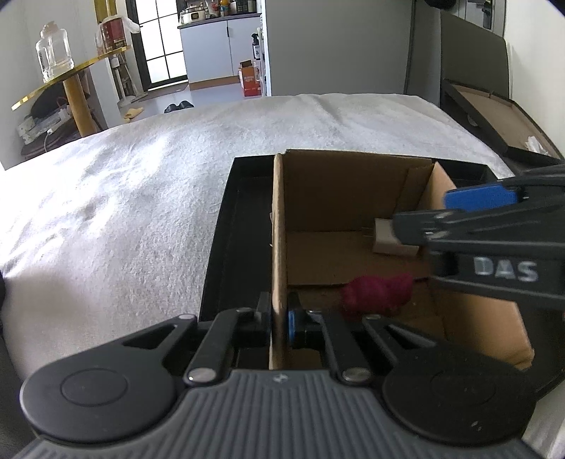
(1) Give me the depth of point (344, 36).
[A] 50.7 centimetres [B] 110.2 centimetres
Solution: [B]
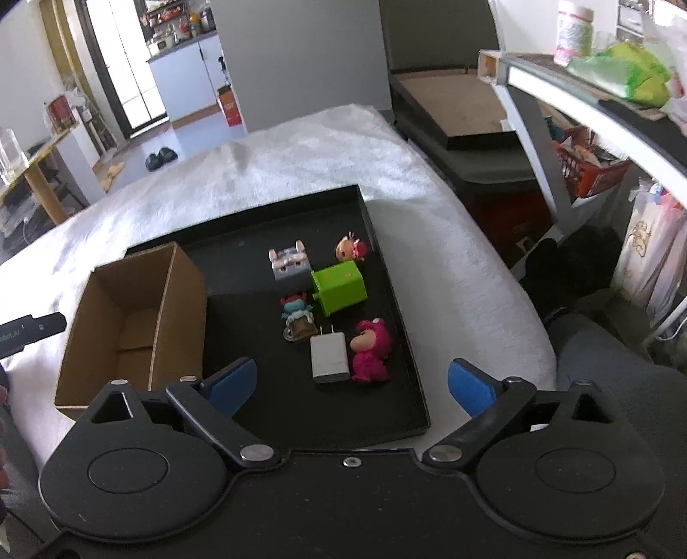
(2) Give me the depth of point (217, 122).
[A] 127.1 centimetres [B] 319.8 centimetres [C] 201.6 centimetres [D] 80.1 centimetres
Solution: [C]
